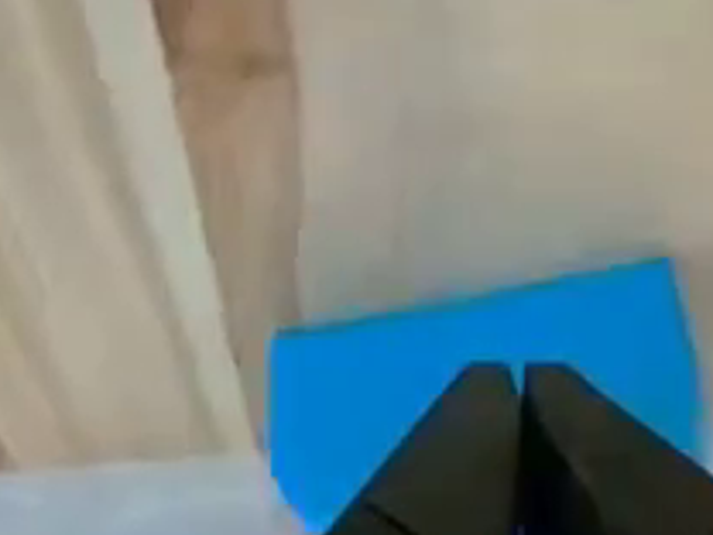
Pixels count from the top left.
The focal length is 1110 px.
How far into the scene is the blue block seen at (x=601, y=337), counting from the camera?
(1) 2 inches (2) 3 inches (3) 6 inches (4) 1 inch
3

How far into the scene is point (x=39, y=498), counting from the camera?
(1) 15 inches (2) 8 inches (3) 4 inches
2

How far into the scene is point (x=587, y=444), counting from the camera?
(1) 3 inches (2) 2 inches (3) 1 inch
1

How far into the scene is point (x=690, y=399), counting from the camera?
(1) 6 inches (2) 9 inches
1

